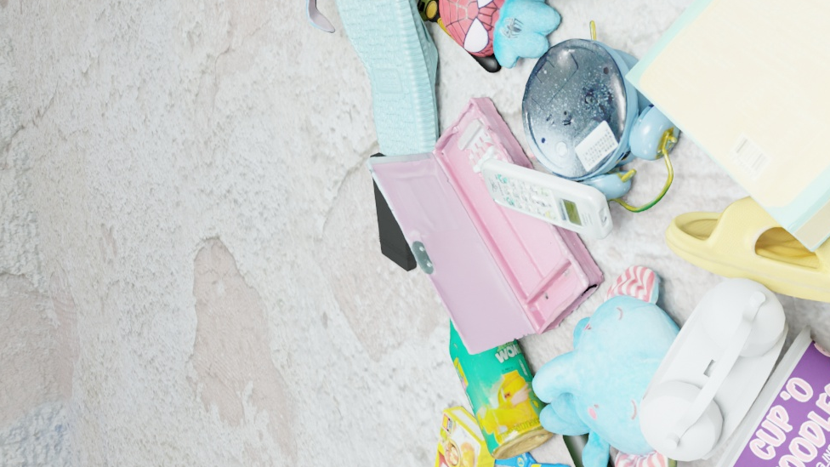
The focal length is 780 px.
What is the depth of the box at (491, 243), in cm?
74.0
